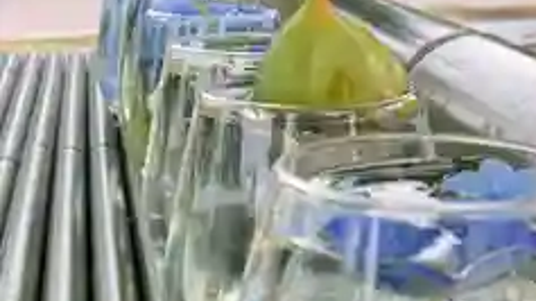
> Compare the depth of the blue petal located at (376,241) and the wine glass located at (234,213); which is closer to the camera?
Going with the blue petal.
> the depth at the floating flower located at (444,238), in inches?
Maybe 24.2 inches.
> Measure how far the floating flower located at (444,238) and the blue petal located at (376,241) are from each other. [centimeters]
1.8 centimeters or so.
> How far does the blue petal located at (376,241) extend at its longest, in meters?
Around 0.029 meters, longest side.
